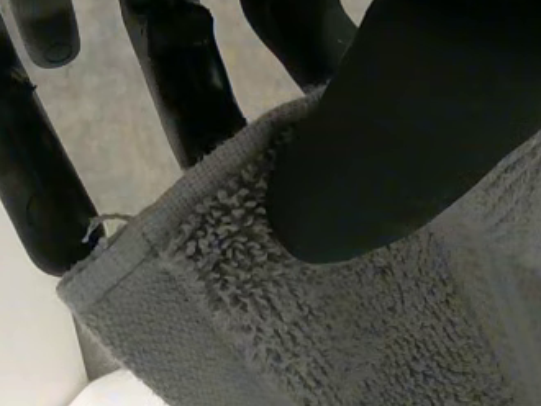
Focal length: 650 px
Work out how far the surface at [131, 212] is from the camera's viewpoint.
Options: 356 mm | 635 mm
635 mm
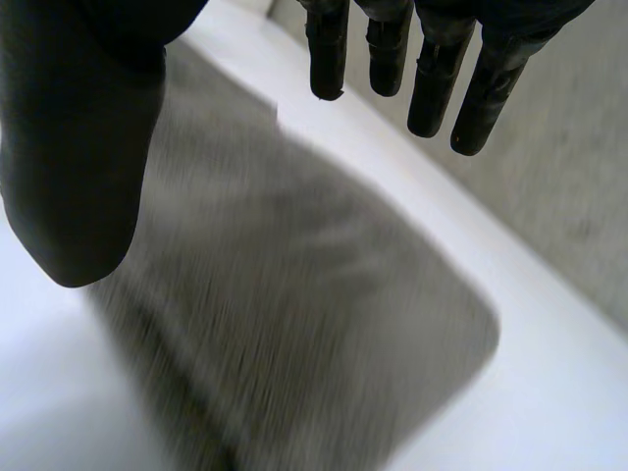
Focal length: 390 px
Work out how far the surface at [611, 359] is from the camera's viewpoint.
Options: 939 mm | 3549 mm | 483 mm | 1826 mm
483 mm
